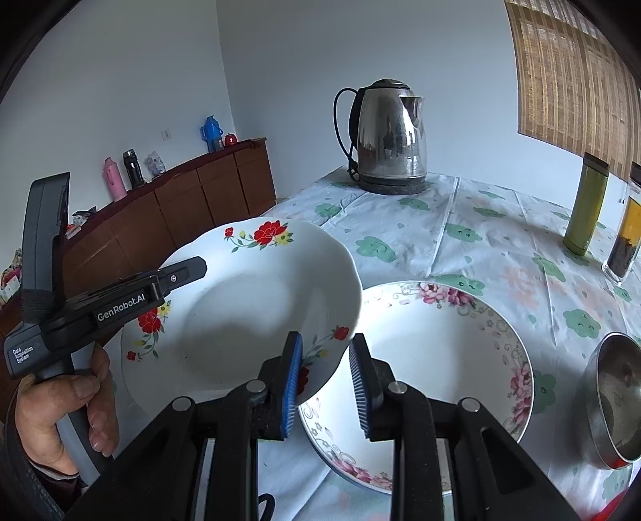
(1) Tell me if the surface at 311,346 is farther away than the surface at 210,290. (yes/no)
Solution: no
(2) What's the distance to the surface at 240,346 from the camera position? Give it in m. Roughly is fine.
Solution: 0.15 metres
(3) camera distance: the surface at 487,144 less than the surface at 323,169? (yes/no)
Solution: yes
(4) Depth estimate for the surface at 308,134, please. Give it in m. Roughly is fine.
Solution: 1.87 metres
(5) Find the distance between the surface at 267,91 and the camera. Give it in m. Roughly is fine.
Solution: 1.75 metres
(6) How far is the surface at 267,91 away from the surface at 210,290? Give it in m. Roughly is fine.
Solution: 2.35 metres
